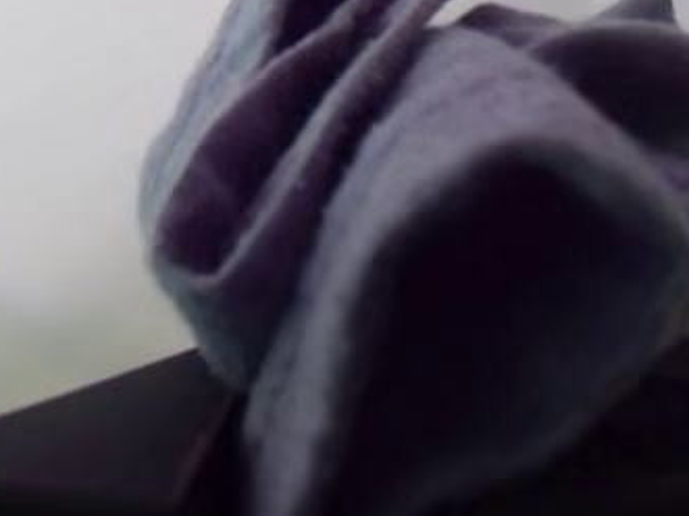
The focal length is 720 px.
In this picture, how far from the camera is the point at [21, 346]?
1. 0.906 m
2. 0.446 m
1.
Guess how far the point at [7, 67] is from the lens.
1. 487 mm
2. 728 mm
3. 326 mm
1.
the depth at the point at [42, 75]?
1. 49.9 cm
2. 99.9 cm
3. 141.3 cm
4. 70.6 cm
1.
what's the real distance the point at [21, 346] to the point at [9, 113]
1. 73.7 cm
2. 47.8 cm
2.
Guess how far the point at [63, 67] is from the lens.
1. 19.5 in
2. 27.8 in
1.
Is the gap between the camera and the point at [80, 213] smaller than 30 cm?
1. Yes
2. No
2.
